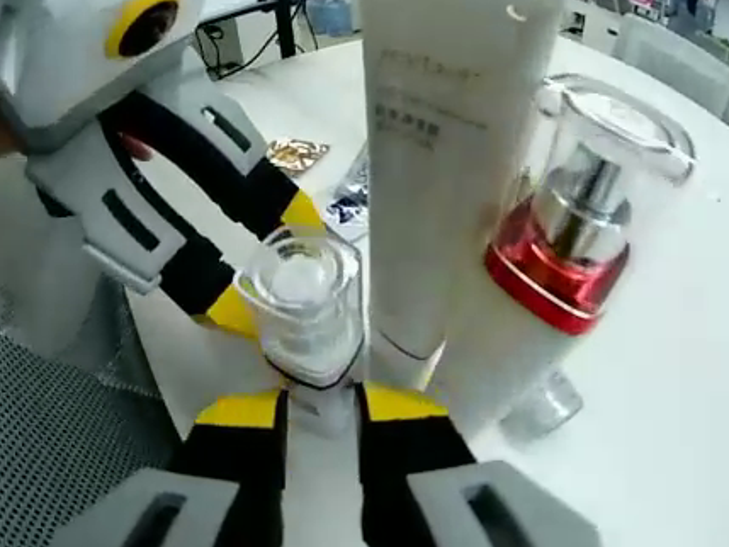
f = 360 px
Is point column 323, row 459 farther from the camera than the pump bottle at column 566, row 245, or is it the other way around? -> Point column 323, row 459
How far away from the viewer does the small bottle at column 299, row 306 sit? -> 3.4 in
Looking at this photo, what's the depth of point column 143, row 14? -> 2.3 in
